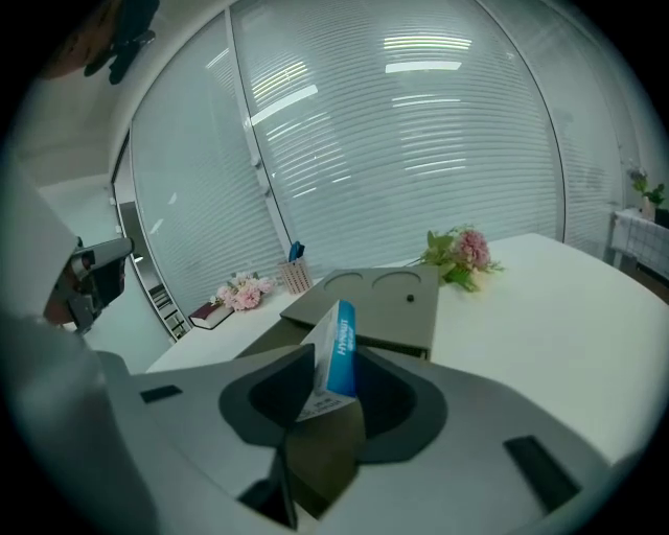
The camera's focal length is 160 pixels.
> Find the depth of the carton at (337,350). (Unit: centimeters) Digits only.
10.4
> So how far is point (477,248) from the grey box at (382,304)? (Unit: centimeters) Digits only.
19.5
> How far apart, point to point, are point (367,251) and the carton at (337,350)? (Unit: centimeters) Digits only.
40.3
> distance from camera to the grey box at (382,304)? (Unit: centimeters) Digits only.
21.1
